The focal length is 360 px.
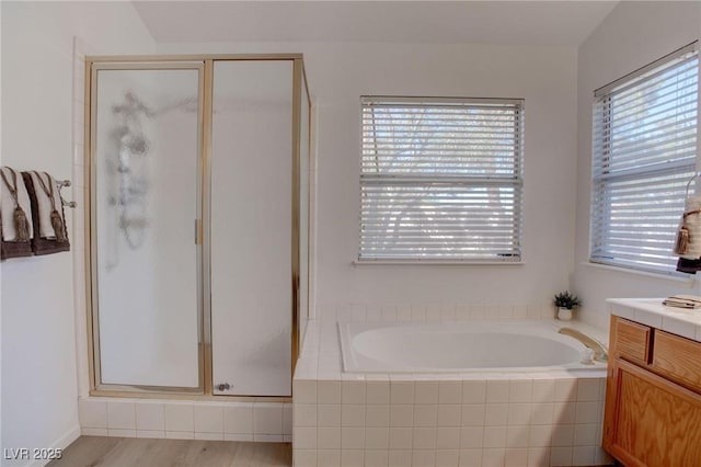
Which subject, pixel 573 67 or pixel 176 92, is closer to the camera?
pixel 176 92

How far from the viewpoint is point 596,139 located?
2.46m

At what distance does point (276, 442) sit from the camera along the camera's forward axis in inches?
75.4

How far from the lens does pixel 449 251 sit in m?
2.65

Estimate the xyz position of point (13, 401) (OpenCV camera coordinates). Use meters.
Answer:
(-1.43, 0.71, 1.52)

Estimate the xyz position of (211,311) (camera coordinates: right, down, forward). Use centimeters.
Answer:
(-82, 46, 211)

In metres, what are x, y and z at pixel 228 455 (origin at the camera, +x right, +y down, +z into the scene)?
(-0.61, 1.12, 1.80)

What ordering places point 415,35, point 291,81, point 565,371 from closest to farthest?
point 565,371
point 291,81
point 415,35

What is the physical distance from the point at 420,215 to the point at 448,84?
964mm

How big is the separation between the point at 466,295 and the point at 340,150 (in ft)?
4.65

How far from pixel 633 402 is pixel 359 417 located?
117 centimetres

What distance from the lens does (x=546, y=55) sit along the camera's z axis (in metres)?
2.61

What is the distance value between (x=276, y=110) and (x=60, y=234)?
4.42 ft

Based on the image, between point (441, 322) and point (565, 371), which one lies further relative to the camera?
point (441, 322)

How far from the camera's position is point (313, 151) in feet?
8.39

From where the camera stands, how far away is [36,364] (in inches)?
64.8

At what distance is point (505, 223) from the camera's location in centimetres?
265

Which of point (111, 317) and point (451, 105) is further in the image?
point (451, 105)

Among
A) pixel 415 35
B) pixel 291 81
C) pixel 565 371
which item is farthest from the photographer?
pixel 415 35

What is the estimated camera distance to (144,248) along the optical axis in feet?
7.43

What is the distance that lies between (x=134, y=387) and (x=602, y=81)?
349 centimetres

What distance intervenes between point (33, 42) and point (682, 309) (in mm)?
2999

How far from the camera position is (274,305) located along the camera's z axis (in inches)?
88.4
